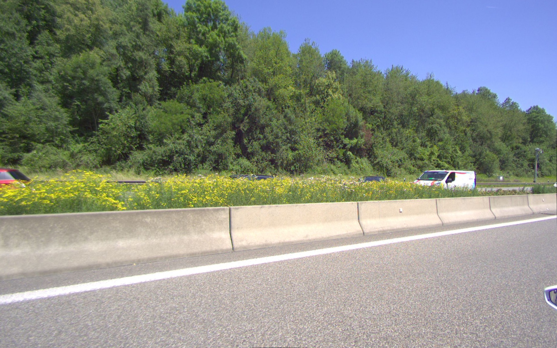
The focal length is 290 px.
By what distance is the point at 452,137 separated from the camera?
67.5 m

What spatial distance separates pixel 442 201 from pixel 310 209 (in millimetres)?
5486

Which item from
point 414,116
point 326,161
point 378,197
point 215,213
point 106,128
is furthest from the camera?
point 414,116

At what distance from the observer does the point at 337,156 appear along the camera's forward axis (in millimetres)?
45389

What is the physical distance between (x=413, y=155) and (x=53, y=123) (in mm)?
56376

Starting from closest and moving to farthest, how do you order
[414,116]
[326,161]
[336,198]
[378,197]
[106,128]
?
[336,198]
[378,197]
[106,128]
[326,161]
[414,116]

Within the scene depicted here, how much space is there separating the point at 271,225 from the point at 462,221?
707 centimetres

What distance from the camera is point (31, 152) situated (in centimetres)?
2484

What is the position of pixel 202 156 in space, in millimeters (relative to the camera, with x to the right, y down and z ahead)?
(-9286, -2247, 33755)

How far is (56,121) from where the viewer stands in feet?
88.9

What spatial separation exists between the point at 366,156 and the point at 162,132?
111 ft

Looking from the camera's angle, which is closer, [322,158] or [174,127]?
[174,127]

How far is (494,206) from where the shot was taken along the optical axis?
11.3m

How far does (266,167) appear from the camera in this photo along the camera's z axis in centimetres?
3609

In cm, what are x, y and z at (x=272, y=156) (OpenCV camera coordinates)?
(-110, -240, 3681)

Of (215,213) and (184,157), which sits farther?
(184,157)

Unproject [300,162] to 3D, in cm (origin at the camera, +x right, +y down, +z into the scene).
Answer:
(295, -189, 4141)

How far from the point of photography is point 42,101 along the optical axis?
26030 millimetres

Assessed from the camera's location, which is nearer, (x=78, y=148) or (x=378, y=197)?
(x=378, y=197)

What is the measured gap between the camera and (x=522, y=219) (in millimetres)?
10127

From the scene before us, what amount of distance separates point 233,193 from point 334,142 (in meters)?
41.0

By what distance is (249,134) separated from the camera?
38346 mm

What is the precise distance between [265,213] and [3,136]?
1271 inches
